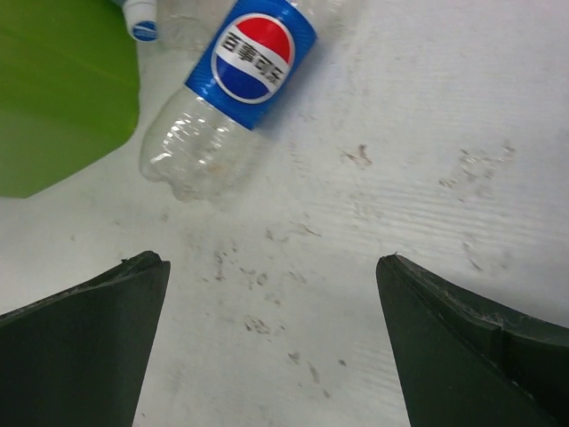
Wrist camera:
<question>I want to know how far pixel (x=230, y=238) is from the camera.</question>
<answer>About 11.4 inches.</answer>
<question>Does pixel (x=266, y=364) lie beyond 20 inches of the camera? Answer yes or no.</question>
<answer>no</answer>
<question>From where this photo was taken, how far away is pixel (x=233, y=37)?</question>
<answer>Looks like 9.2 inches.</answer>
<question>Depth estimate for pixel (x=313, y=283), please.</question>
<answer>Estimated at 9.9 inches.</answer>
